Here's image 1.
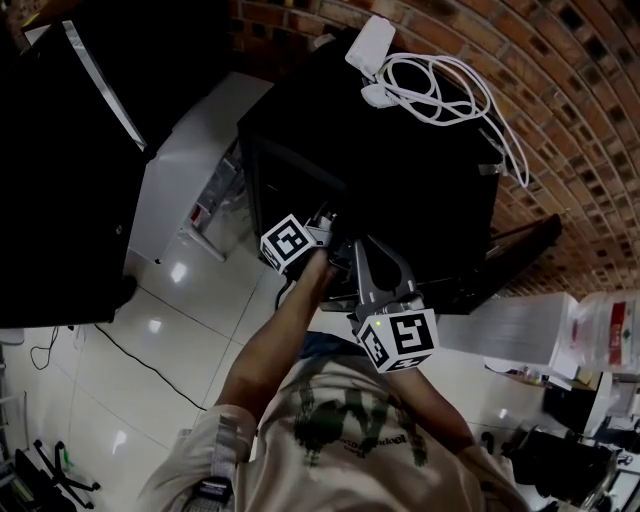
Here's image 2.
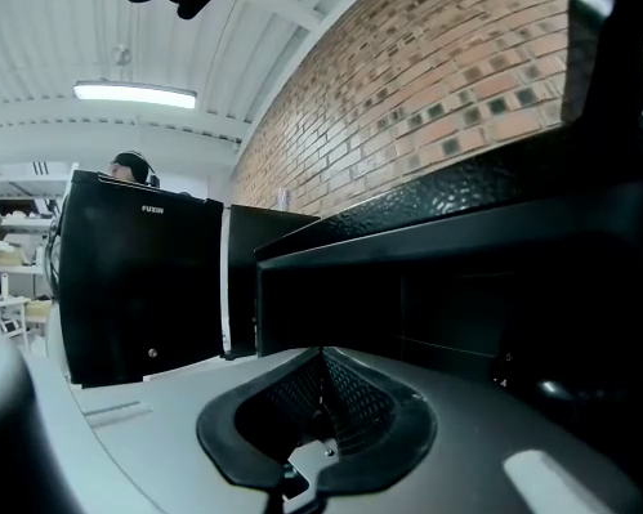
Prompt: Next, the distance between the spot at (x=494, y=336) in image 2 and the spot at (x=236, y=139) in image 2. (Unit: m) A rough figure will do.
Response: 3.1 metres

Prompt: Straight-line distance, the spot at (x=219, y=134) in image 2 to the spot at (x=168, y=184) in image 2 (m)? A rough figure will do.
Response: 1.0 metres

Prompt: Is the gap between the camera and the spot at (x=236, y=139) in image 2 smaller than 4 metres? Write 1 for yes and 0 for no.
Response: 1

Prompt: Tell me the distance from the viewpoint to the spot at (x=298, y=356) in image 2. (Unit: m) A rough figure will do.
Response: 0.1 metres

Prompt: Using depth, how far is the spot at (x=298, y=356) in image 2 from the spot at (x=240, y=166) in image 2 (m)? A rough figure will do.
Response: 2.6 metres

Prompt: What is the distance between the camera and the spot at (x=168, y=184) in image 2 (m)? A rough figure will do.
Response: 2.2 metres

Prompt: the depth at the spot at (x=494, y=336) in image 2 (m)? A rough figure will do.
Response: 0.3 metres

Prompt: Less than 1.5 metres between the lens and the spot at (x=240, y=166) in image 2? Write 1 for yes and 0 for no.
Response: 0

